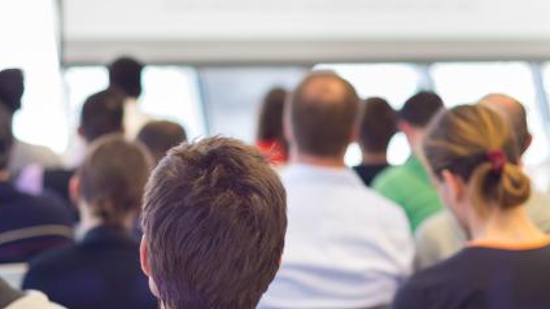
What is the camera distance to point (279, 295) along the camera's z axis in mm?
3237

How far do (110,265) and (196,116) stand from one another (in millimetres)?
9699

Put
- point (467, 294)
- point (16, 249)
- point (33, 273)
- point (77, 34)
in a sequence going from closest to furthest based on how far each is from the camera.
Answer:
point (467, 294) < point (33, 273) < point (16, 249) < point (77, 34)

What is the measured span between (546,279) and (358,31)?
4.55 m

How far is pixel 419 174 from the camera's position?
4056mm

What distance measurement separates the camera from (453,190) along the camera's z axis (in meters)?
2.65

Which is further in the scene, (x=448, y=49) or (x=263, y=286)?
(x=448, y=49)

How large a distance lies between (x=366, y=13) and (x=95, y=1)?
1484 mm

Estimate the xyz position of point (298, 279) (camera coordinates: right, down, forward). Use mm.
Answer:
(61, 319, 3226)

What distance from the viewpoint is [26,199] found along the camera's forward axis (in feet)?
12.7

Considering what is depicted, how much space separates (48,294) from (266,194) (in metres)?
1.89

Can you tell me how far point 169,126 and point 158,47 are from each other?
83.5 inches

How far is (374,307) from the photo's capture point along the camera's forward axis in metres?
3.26

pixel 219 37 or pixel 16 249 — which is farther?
pixel 219 37

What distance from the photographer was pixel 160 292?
1.41m

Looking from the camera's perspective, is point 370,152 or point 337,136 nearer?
point 337,136

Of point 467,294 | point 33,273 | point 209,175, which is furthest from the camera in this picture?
point 33,273

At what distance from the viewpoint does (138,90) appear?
580 centimetres

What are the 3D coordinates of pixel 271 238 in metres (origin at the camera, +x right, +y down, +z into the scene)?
(0.00, 0.09, 1.40)

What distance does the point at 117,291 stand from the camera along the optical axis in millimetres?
3217

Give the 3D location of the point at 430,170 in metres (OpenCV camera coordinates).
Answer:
(0.33, 0.04, 2.76)

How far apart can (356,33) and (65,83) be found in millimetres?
5714

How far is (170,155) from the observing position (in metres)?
1.41
